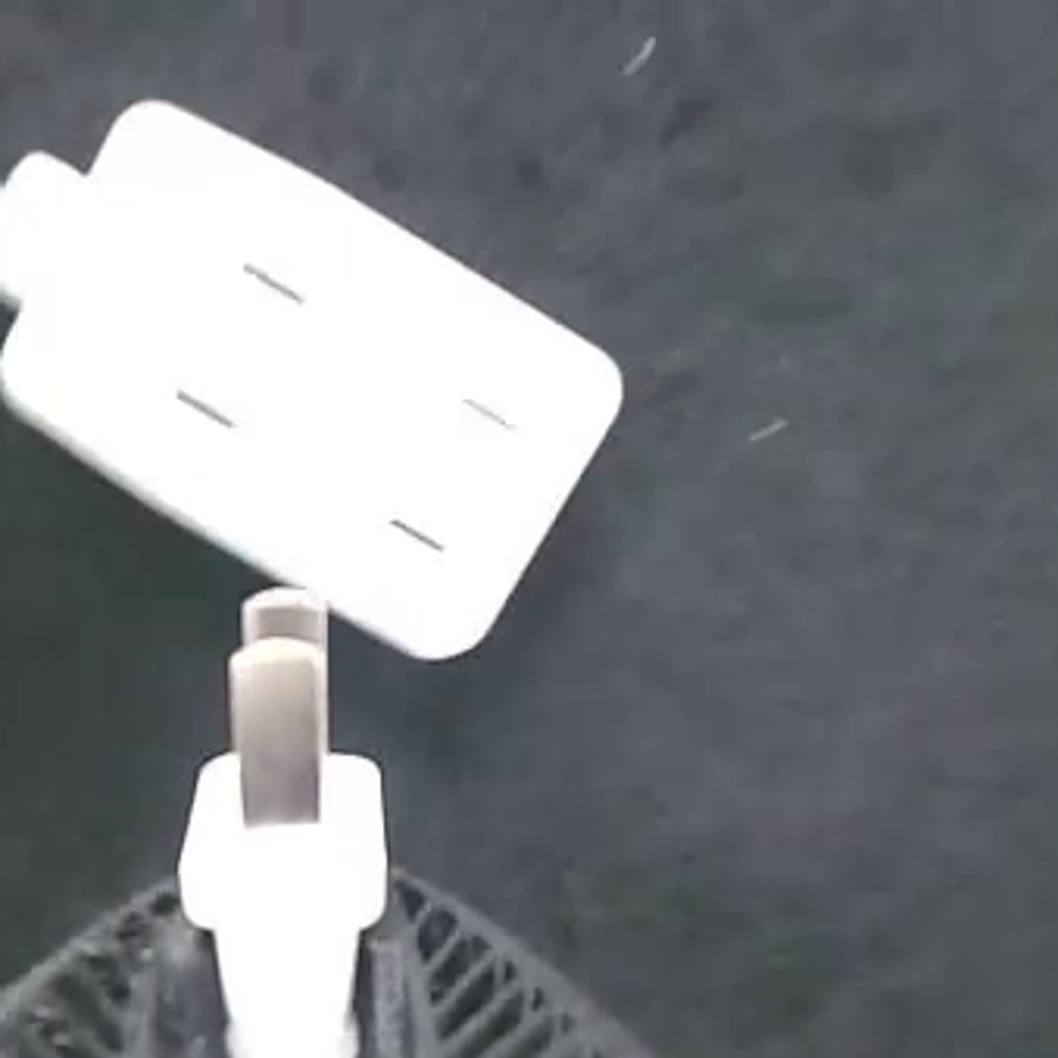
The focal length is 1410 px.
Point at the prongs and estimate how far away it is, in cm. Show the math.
Pixel: (282, 703)
Edge pixels: (277, 591), (277, 822)
Span in the image = 822 - 591 = 231 px
Physical span ≈ 1.9 cm
Depth = focal length * physical span / span in the image = 1410 * 1.9 / 231 = 11.6 cm
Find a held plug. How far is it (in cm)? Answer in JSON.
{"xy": [288, 844], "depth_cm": 11.4}
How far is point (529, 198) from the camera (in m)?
0.140
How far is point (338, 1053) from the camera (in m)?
0.120
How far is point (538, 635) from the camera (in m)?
0.146
